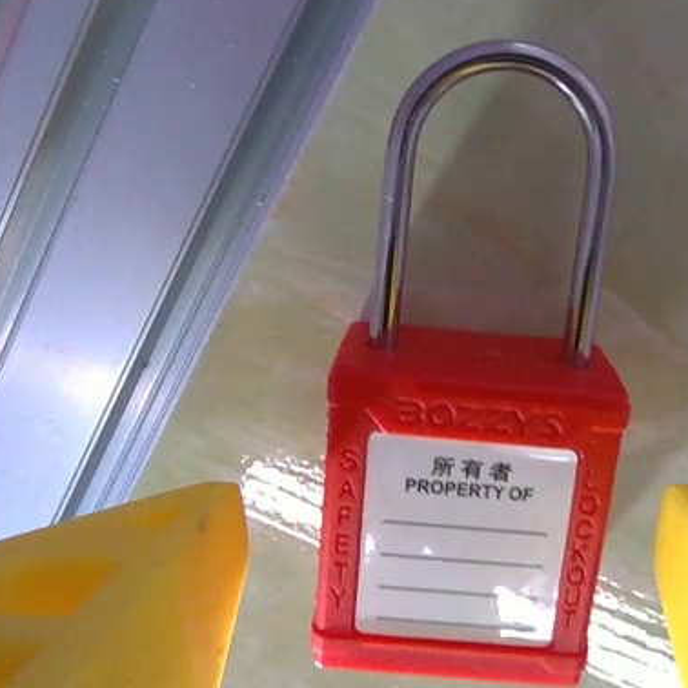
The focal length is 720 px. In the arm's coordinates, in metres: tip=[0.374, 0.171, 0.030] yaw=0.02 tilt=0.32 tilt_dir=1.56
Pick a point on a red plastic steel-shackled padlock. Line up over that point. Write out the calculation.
Red plastic steel-shackled padlock: at (479, 490)
Spot straight below the gripper: (450, 474)
Error right in the picture ≈ 0.004 m
Error up in the picture ≈ -0.001 m
Picture right, in the arm's axes = (cos(yaw), sin(yaw)) = (cos(0.02), sin(0.02)) = (1.000, 0.020)
Picture up, in the arm's axes = (-sin(yaw), cos(yaw)) = (-0.020, 1.000)
Move = error right × picture right + error up × picture up = 0.004 × (1.000, 0.020) + (-0.001) × (-0.020, 1.000) = (0.004, -0.001) m
New position = tip + move = (0.374, 0.171) + (0.004, -0.001) = (0.378, 0.170) m
Distance to move = √(0.004² + (-0.001)²) = 0.004 m
Lined up before moving (within 0.02 m)? 0.004 < 0.02, so yes
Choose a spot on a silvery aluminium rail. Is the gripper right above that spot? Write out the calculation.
Silvery aluminium rail: at (97, 181)
Spot straight below the gripper: (450, 474)
Error right in the picture ≈ -0.059 m
Error up in the picture ≈ 0.035 m
Picture right, in the arm's axes = (cos(yaw), sin(yaw)) = (cos(0.02), sin(0.02)) = (1.000, 0.020)
Picture up, in the arm's axes = (-sin(yaw), cos(yaw)) = (-0.020, 1.000)
Move = error right × picture right + error up × picture up = -0.059 × (1.000, 0.020) + 0.035 × (-0.020, 1.000) = (-0.060, 0.034) m
New position = tip + move = (0.374, 0.171) + (-0.060, 0.034) = (0.314, 0.205) m
Distance to move = √((-0.060)² + 0.034²) = 0.069 m
Lined up (within 0.02 m)? 0.069 ≥ 0.02, so no
